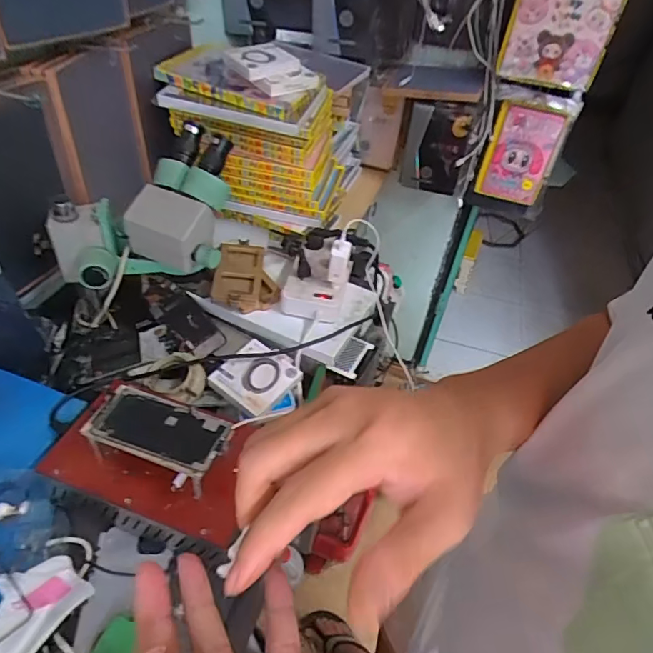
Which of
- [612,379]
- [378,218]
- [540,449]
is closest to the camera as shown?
[612,379]

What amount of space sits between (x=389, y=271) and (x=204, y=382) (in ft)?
3.092

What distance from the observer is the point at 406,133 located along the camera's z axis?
1.233 m

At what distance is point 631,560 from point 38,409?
701 mm

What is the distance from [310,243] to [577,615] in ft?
2.522

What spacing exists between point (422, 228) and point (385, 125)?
305mm

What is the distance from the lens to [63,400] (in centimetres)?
70.7

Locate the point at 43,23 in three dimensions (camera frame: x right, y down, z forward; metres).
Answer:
(-0.552, -0.591, 0.956)

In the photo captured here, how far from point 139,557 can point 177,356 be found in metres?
0.291

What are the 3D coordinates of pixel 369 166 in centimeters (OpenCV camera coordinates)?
(11.9, -44.7, 137.4)

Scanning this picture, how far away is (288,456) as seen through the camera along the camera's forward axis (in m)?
0.247

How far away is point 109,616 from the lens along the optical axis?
54.9 centimetres

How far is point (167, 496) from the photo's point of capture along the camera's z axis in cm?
58.7

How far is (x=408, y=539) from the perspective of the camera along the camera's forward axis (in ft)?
0.720

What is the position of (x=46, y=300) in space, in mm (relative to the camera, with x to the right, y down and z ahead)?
(-448, -42, 785)

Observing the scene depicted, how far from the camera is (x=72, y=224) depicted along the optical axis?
0.703 metres

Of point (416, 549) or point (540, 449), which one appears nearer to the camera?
point (416, 549)

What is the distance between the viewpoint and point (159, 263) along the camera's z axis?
762 millimetres

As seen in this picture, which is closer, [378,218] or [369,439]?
[369,439]

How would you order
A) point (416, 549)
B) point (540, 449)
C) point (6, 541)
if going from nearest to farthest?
1. point (416, 549)
2. point (540, 449)
3. point (6, 541)

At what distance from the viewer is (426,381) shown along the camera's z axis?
197.9 cm

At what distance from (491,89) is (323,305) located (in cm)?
68.3

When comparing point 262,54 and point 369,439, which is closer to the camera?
point 369,439
